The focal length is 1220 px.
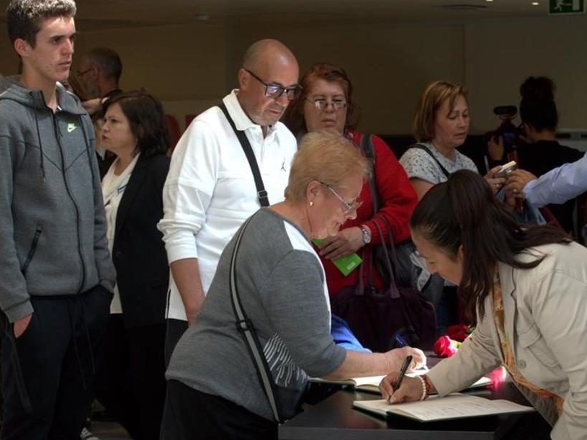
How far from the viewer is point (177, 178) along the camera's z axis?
412cm

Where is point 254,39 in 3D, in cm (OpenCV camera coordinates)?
(-43, -201, 1360)

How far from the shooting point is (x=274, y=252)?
308cm

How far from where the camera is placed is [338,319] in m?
3.89

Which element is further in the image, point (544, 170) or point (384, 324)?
point (544, 170)

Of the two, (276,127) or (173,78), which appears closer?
(276,127)

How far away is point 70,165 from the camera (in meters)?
4.06

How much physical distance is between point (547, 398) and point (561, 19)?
376 inches

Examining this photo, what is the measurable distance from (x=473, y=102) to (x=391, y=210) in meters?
8.08

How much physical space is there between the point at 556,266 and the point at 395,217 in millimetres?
2129

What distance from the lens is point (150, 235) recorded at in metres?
4.94

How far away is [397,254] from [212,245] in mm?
1000

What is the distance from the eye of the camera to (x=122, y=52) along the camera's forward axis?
1496 centimetres

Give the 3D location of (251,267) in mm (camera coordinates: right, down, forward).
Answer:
(-107, 120, 3096)

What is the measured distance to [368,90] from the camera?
13.9 metres

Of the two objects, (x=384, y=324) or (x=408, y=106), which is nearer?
(x=384, y=324)

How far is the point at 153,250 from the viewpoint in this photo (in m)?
4.94

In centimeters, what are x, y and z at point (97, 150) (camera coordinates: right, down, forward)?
(-96, -34, 603)

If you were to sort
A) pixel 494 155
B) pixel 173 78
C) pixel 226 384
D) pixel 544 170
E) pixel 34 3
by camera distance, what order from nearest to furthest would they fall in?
pixel 226 384
pixel 34 3
pixel 544 170
pixel 494 155
pixel 173 78

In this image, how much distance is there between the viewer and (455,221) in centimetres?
288

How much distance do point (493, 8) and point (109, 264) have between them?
770 cm

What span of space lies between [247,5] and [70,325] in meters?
6.90

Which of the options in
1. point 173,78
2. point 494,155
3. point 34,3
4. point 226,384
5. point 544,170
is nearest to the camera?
point 226,384
